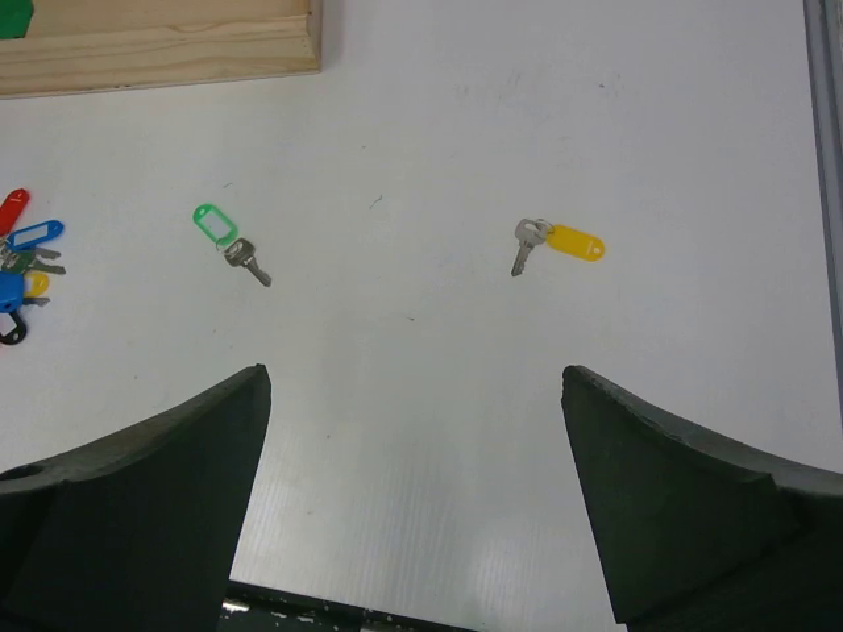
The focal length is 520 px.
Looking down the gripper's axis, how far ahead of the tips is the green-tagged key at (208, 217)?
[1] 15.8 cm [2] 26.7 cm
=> [2]
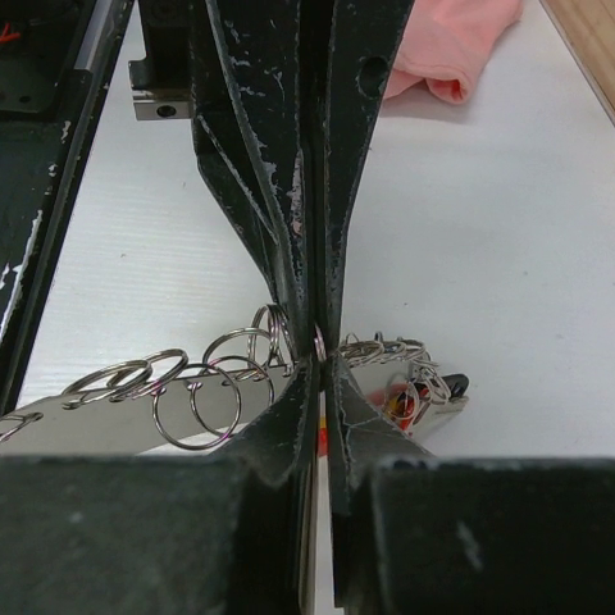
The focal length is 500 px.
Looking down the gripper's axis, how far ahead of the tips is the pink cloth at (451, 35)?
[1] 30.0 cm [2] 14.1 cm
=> [1]
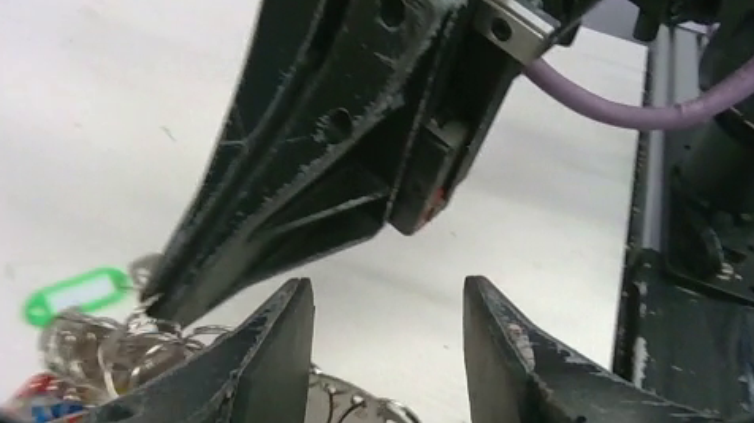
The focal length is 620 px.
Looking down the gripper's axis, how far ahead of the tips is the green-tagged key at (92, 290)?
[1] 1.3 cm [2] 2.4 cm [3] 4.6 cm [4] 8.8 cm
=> [4]
